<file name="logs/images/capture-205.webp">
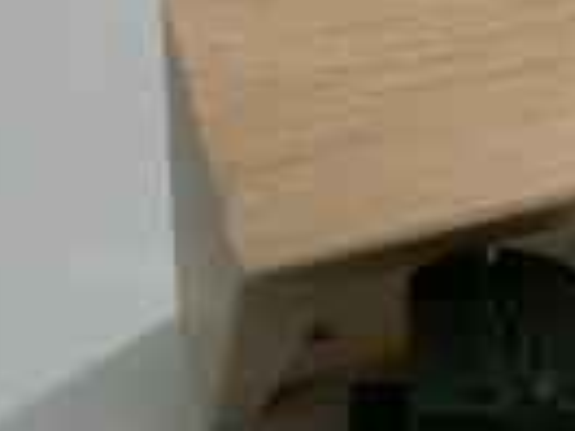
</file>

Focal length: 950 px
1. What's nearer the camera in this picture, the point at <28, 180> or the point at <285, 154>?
the point at <285, 154>
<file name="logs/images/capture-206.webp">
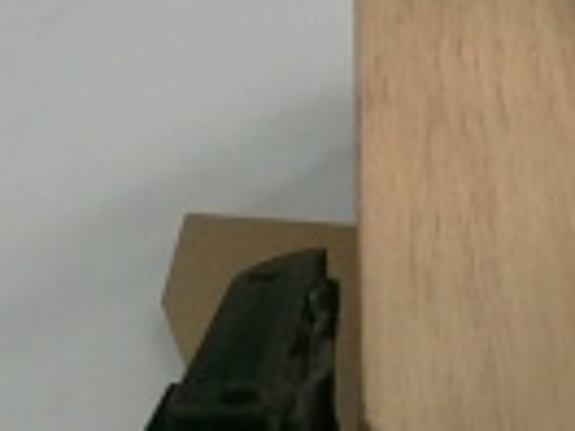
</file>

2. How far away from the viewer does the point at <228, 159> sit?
28 cm
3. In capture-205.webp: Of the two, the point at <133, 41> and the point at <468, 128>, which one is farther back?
the point at <133, 41>
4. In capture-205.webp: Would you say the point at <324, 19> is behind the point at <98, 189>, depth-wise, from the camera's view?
no
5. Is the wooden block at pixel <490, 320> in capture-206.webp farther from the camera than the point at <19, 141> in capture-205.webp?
no
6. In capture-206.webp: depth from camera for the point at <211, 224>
24 cm
